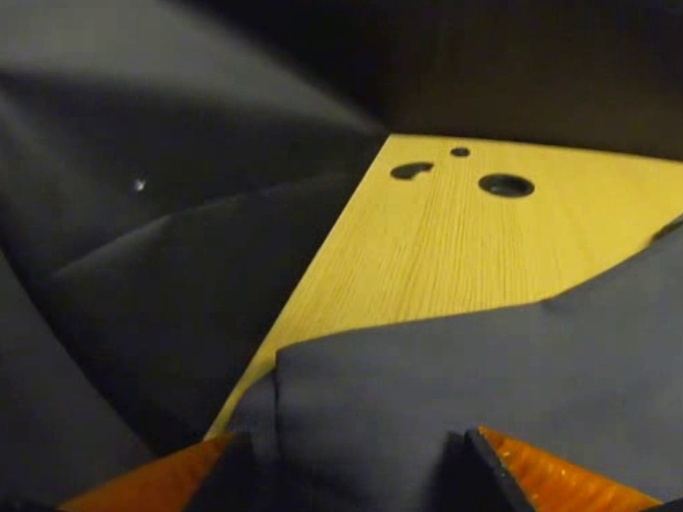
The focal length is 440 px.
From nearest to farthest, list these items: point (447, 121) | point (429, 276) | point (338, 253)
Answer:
point (429, 276) < point (338, 253) < point (447, 121)

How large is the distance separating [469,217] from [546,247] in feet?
0.236

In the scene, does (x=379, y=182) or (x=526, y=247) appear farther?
(x=379, y=182)

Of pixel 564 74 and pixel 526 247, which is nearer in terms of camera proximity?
pixel 526 247

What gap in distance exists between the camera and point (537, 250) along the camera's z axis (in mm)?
294

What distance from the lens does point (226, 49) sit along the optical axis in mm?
402

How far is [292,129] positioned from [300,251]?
169 millimetres

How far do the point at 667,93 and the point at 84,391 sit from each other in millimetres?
754

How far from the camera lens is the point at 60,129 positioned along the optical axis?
1.204 ft

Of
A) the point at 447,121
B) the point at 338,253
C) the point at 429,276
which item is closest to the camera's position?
the point at 429,276

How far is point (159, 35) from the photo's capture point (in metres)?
0.371

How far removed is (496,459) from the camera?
0.119 metres

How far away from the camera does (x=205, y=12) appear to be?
37.5 cm

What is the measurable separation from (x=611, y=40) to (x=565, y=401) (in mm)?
393

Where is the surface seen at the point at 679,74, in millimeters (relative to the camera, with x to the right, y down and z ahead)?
(359, -218, 318)

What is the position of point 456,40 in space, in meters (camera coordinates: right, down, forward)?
(0.115, -0.247, 0.378)

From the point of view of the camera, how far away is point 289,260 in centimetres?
53.6

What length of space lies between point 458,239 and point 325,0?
0.969 ft

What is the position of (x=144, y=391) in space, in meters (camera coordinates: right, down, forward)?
(-0.247, 0.194, 0.481)

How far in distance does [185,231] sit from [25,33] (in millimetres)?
326

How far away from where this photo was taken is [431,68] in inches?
16.39

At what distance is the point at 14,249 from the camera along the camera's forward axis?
1.224 feet

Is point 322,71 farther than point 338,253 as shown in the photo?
Yes
